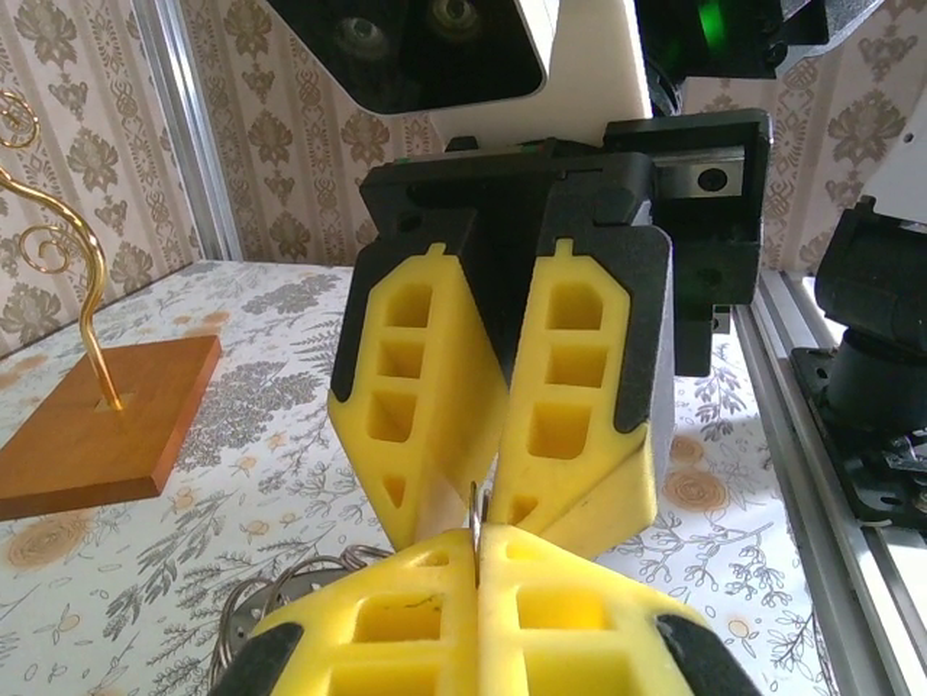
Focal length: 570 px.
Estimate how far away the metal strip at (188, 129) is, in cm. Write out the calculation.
Actual size ≈ 5.5 cm
Opposite edges: (170, 134), (210, 124)
Apparent size = √((210 − 170)² + (134 − 124)²) = 41 px
Distance = focal length × actual size / apparent size = 570 × 5.5 / 41 = 76.5 cm
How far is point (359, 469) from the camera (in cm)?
11.1
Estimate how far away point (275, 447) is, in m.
0.413
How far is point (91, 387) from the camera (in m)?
0.467
